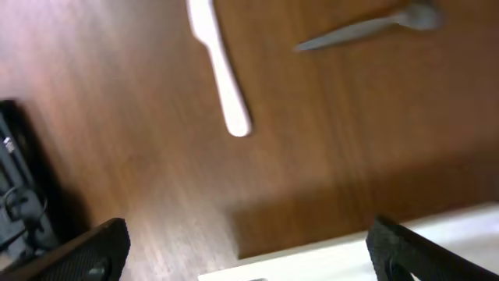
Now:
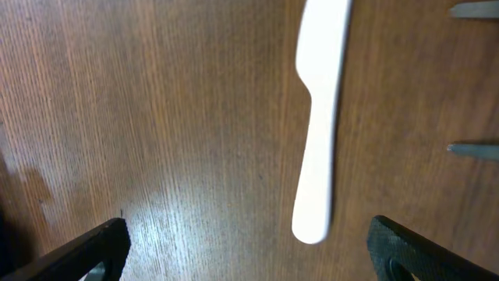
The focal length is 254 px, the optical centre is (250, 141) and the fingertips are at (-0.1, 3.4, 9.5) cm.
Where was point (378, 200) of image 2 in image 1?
[272, 96]
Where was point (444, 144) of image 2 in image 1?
[290, 49]
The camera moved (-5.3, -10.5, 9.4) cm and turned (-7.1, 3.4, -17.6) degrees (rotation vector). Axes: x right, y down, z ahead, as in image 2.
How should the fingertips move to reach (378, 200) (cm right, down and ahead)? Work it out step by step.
Same point in image 1: (272, 96)
Lens distortion: small
Corrected for the turn = (272, 96) rotated by (7.1, -3.4, 17.6) degrees = (275, 70)
Shift in y = 70 − 200 = -130 px
Pixels from centre = 70 − 141 = -71 px
Depth = (focal length × move down − pixels from centre × move ahead) / shift = (254 × (-10.5) − (-71) × 9.4) / (-130) = (-2667 − (-667.4)) / (-130) = -1999.6 / (-130) = 15.4 cm
Right of the camera = (x − centre x) × depth / focal length = (378 − 250) × 15.4 / 254 = 7.8 cm
Down from the camera = (y − centre y) × depth / focal length = (200 − 141) × 15.4 / 254 = 3.6 cm
From the fingertips = (right, down, depth) − fingertips = (7.8, 3.6, 15.4) − (-0.1, 3.4, 9.5) = (7.9, 0.2, 5.9) cm
Would closing now pinch that exact spot? no
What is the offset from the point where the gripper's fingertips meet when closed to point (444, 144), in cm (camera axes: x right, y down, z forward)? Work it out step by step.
Same point in image 1: (290, 49)
Lens distortion: small
Corrected for the turn = (290, 49) rotated by (7.1, -3.4, 17.6) degrees = (308, 28)
Shift in x = 308 − 444 = -136 px
Pixels from centre = 308 − 250 = 58 px
Depth = (focal length × move right − pixels from centre × move ahead) / shift = (254 × (-5.3) − 58 × 9.4) / (-136) = (-1346.2 − 545.2) / (-136) = -1891.4 / (-136) = 13.9 cm
Right of the camera = (x − centre x) × depth / focal length = (444 − 250) × 13.9 / 254 = 10.6 cm
Down from the camera = (y − centre y) × depth / focal length = (144 − 141) × 13.9 / 254 = 0.2 cm
From the fingertips = (right, down, depth) − fingertips = (10.6, 0.2, 13.9) − (-0.1, 3.4, 9.5) = (10.7, -3.2, 4.4) cm
Would closing now pinch that exact spot? no
